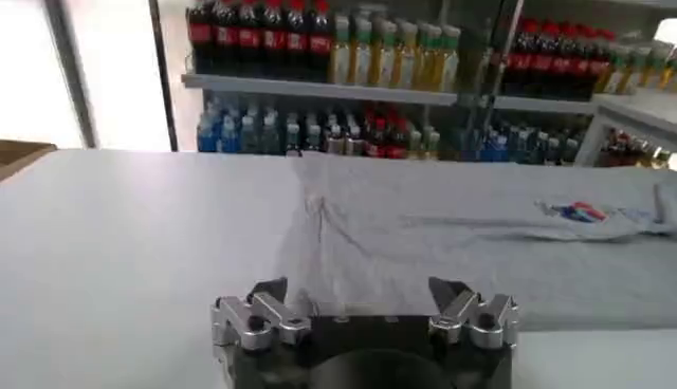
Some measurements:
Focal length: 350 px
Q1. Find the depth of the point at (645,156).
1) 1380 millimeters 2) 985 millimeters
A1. 1) 1380 millimeters

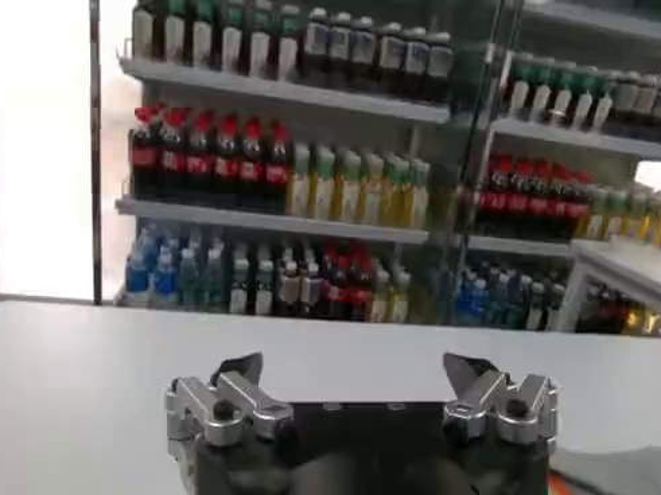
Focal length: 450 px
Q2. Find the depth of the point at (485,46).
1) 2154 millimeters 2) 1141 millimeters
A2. 2) 1141 millimeters

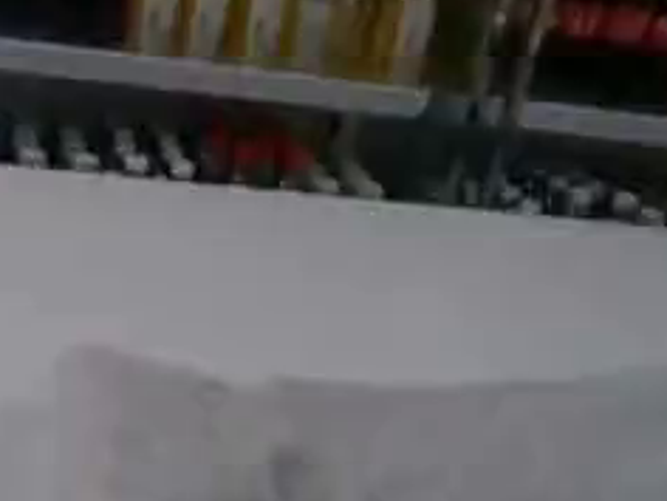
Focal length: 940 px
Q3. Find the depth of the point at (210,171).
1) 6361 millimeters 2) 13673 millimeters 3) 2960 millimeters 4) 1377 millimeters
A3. 4) 1377 millimeters

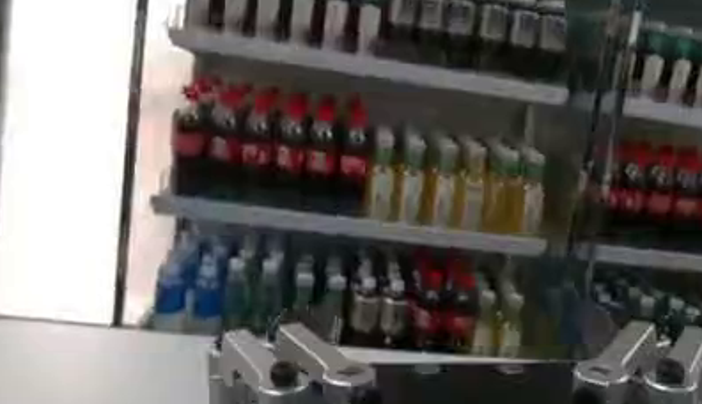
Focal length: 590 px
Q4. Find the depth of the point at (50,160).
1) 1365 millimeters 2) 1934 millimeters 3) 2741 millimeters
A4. 2) 1934 millimeters

